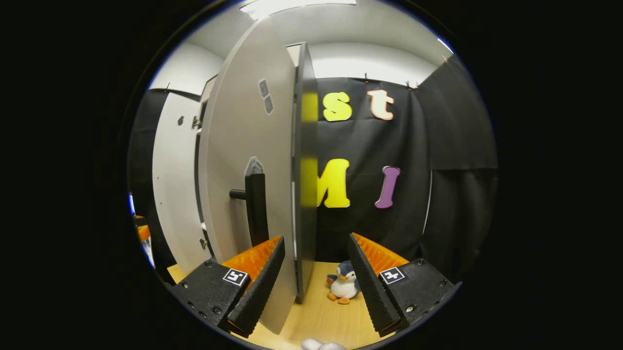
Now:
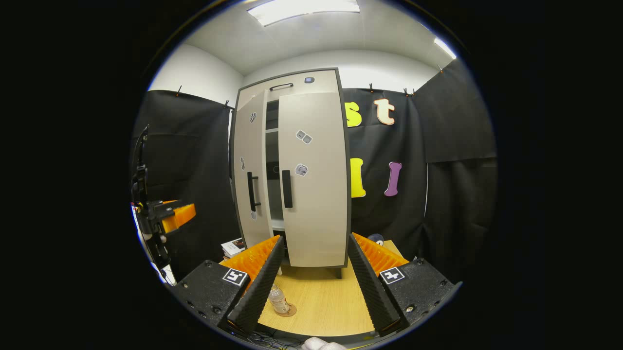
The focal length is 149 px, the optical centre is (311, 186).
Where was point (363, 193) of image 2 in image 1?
[346, 203]
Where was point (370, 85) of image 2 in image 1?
[365, 75]
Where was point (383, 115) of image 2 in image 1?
[378, 108]
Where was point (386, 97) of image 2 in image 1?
[384, 89]
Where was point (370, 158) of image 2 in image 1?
[358, 160]
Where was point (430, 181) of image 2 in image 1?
[434, 192]
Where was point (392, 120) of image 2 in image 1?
[390, 115]
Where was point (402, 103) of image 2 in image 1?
[404, 97]
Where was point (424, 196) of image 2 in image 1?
[424, 210]
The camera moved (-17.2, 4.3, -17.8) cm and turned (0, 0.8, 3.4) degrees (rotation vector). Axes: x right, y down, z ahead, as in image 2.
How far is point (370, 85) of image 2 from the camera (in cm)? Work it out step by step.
Match in image 1: (365, 75)
Lens distortion: too large to triangulate
Estimated depth ≈ 84.2 cm
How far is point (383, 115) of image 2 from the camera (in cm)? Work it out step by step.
Match in image 1: (378, 108)
Lens distortion: too large to triangulate
Estimated depth ≈ 88.8 cm
